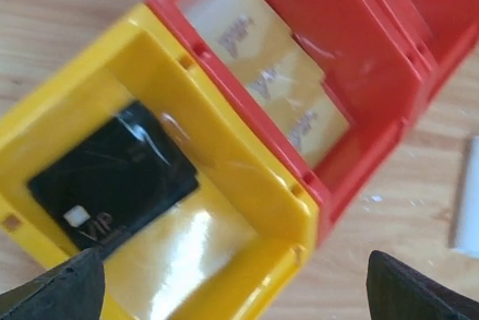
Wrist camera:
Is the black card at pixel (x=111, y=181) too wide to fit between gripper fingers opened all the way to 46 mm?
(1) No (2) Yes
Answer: 2
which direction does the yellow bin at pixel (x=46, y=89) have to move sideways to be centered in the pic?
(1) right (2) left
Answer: 1
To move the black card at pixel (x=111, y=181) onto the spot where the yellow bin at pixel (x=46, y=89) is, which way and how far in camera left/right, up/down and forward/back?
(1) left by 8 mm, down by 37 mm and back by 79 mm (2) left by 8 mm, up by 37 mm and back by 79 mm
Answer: 2
